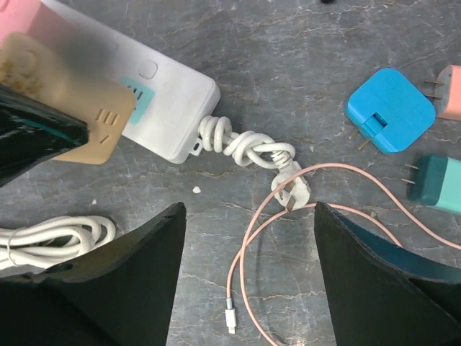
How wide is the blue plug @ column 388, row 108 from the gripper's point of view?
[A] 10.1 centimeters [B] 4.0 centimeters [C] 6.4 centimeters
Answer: [C] 6.4 centimeters
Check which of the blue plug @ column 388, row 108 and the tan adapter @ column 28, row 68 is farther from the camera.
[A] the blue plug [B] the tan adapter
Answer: [A] the blue plug
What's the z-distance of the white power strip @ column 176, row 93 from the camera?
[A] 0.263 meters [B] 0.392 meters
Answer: [A] 0.263 meters
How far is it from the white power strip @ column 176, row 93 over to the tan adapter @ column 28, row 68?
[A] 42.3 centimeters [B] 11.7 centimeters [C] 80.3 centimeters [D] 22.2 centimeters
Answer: [B] 11.7 centimeters
